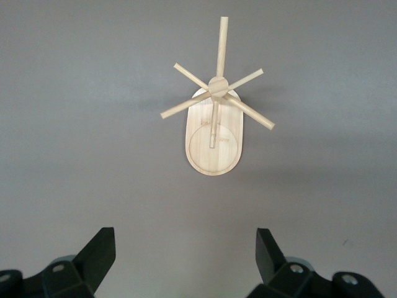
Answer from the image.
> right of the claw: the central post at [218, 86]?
Yes
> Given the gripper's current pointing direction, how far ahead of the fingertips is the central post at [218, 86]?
Around 5.4 inches forward.
